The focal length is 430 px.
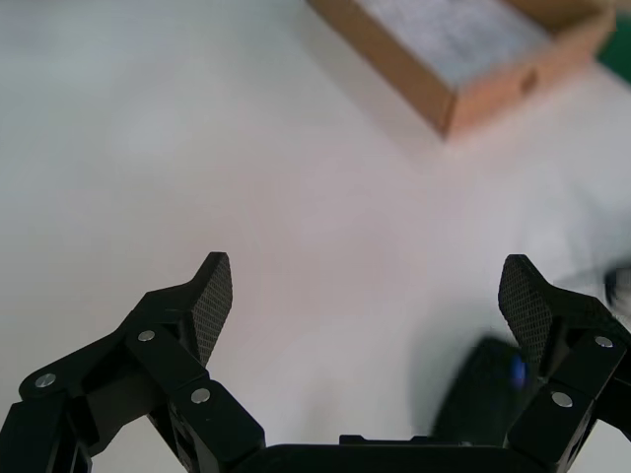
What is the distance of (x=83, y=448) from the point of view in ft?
0.287

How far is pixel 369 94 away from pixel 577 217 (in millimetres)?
202

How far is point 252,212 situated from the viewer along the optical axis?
324mm

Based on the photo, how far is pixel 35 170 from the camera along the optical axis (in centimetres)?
34.5

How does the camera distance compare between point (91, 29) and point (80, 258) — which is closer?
point (80, 258)

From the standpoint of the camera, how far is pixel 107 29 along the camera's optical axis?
0.437 meters

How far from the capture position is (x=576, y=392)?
0.077m

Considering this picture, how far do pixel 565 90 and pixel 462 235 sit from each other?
200 millimetres

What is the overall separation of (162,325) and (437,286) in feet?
0.729

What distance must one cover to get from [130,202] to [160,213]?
0.083 ft

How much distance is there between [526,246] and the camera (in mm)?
305

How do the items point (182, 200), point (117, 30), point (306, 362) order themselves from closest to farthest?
point (306, 362) < point (182, 200) < point (117, 30)

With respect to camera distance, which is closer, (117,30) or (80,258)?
(80,258)

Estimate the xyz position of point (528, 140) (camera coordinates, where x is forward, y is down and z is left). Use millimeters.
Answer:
(356, -82, -183)

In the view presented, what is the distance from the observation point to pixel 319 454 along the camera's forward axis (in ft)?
0.217

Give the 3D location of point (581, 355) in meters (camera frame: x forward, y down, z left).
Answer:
(0.088, 0.026, -0.057)

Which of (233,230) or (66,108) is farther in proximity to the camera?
(66,108)

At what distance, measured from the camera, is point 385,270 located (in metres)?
0.297

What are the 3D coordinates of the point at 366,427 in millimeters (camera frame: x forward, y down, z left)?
(246, 111, -30)

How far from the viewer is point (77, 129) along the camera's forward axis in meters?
0.368

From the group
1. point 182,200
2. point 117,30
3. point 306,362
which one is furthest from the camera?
point 117,30

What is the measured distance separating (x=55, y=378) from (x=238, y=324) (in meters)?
0.192
